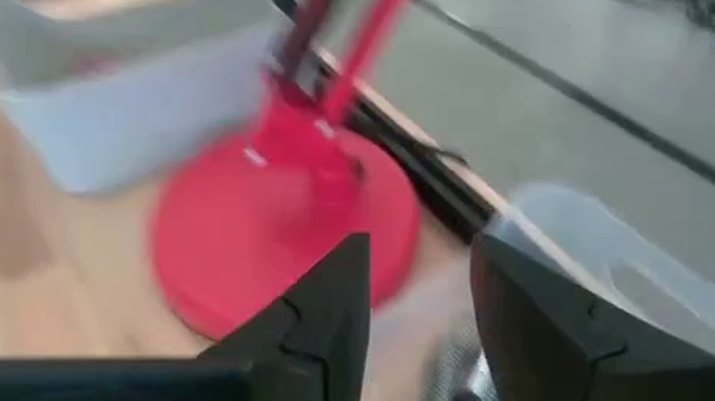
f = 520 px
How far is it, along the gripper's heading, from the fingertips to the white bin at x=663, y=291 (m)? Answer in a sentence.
Projected onto the approach axis, the distance from the fingertips to the white bin at x=663, y=291 comes to 0.075 metres.
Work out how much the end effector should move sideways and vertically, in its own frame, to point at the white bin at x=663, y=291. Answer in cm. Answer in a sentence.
To center the white bin at x=663, y=291 on the tool axis, the gripper moves 10.3 centimetres right and 6.1 centimetres down.
